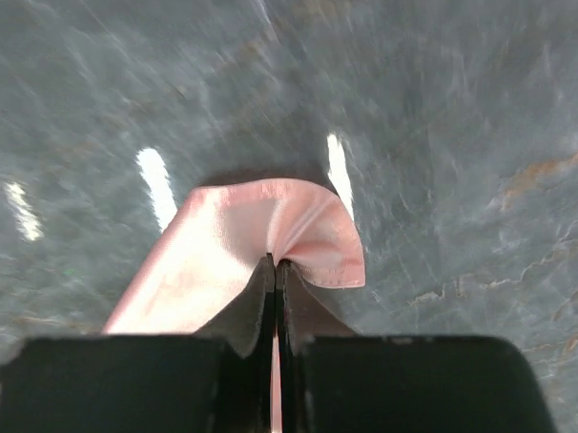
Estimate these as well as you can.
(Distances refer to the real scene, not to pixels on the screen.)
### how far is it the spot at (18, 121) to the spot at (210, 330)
Roughly 12.5 cm.

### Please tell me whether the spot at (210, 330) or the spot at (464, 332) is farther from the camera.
Probably the spot at (464, 332).

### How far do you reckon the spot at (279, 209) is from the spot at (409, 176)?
~5.4 cm

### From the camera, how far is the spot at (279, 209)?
Approximately 15.2 cm.

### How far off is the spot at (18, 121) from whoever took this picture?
That's 14.3 cm.

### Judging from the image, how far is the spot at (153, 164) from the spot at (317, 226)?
~7.1 cm

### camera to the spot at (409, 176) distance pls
I'd estimate 15.2 cm.

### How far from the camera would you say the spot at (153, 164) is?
It's about 14.9 cm away.

